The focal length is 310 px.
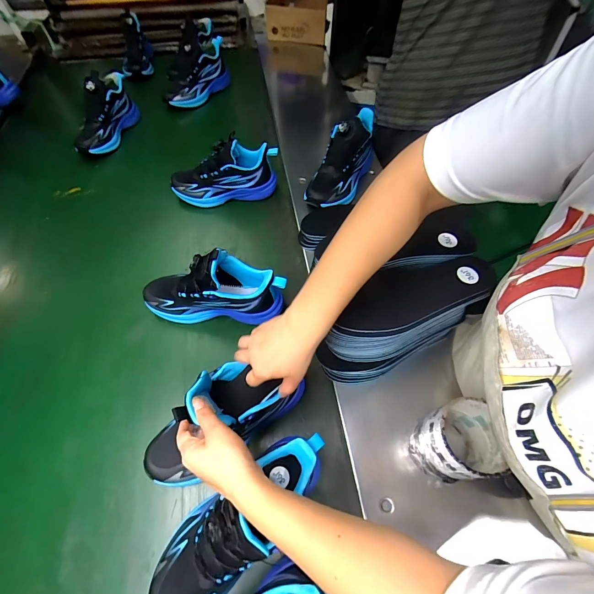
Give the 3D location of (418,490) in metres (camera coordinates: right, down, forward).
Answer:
(0.214, 0.340, 0.543)

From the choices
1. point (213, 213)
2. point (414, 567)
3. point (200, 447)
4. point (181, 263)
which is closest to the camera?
point (414, 567)

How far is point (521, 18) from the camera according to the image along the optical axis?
611mm

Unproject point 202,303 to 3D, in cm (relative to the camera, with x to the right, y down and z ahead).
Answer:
(-15.8, 1.1, 51.7)

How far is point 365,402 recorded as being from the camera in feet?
1.966

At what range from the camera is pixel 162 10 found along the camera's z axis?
1.109 meters

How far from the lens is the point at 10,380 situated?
50.6 centimetres

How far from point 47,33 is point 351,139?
4.040ft

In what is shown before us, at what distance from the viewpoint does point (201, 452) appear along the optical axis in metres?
0.309

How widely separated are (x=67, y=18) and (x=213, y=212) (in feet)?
3.383

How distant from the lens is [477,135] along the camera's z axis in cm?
23.2

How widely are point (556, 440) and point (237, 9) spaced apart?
1.470 m

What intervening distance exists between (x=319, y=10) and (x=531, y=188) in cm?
117.7

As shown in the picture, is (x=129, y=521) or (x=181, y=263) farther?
(x=181, y=263)

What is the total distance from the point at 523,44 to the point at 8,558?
4.060 ft

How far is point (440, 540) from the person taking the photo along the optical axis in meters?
0.504

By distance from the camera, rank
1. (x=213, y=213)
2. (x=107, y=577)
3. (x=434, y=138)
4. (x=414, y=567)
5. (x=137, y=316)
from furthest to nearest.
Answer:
(x=213, y=213), (x=137, y=316), (x=107, y=577), (x=434, y=138), (x=414, y=567)

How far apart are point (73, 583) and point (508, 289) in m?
0.596

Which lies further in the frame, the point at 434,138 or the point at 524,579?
the point at 434,138

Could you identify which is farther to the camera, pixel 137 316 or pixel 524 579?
pixel 137 316

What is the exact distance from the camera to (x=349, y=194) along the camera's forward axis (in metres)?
0.672

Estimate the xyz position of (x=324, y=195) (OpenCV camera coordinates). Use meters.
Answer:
(0.057, -0.212, 0.646)

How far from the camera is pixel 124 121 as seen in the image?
838mm
